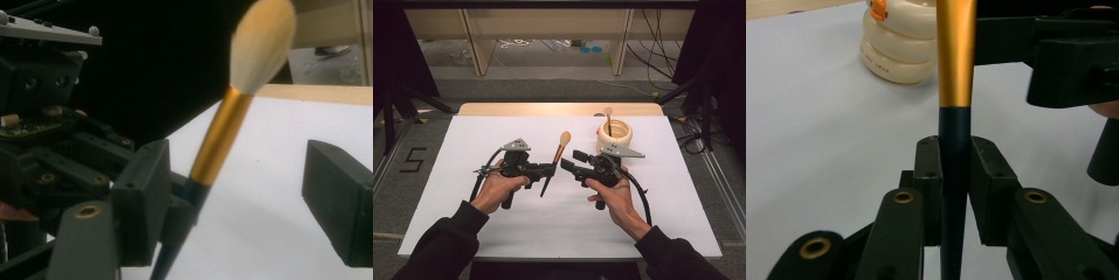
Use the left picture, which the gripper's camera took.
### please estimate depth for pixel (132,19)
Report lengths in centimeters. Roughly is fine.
approx. 122 centimeters

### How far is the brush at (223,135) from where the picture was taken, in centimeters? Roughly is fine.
approx. 11 centimeters

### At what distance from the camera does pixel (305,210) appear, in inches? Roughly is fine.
approx. 10 inches

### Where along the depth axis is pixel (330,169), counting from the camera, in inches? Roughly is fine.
approx. 3 inches

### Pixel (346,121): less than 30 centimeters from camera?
no

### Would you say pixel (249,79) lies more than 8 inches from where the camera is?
no

